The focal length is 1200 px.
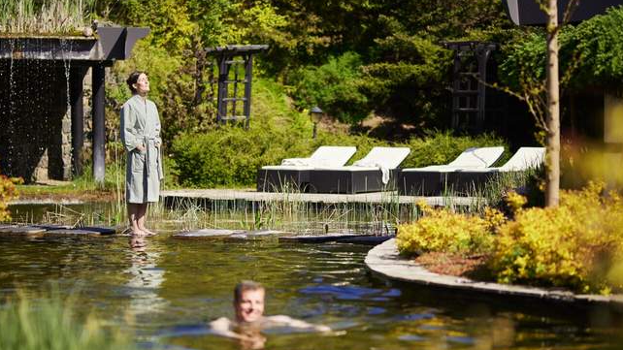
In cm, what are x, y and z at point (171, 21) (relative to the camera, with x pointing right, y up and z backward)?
(-412, 450, -3529)

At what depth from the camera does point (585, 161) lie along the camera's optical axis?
12.1 m

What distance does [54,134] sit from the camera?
28086mm

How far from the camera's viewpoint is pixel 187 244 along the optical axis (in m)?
14.0

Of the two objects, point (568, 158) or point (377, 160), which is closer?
point (568, 158)

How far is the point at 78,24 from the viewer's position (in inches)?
972

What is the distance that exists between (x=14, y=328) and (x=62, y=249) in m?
7.54

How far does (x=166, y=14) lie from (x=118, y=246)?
22.3 meters

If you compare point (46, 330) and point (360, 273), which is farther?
point (360, 273)

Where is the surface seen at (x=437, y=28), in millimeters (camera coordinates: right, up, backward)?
(3796, 4426, -36219)

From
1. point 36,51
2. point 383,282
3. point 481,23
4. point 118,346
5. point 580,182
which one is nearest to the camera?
point 118,346

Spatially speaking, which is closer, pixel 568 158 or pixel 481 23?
pixel 568 158

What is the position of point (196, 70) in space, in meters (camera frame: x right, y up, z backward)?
(-2.86, 2.61, -29.89)

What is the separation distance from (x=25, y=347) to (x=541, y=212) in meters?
5.18

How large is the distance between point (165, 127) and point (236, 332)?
845 inches

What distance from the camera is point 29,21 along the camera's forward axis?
2429cm

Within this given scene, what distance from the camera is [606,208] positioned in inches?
386

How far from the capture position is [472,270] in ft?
32.5

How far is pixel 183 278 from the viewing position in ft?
35.6

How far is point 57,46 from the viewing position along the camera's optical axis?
23875mm

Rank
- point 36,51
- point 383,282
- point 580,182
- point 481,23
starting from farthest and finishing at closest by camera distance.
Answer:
point 481,23, point 36,51, point 580,182, point 383,282

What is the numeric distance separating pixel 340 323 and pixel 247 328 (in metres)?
0.73

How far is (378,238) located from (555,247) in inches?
209
